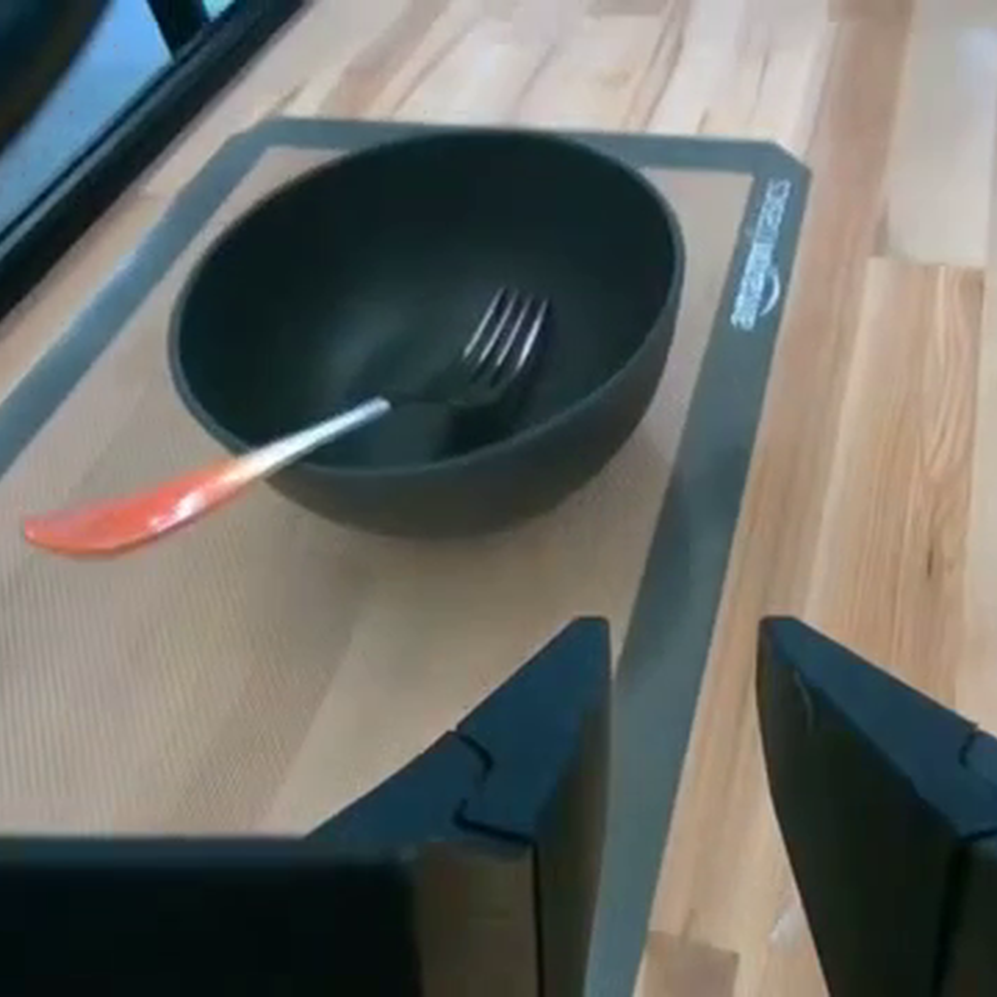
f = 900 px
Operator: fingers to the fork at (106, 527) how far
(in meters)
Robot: Approximately 0.129 m.
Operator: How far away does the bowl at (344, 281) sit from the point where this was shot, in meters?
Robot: Approximately 0.312 m.
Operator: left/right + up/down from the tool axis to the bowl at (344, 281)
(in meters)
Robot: Left 0.102 m, up 0.023 m.
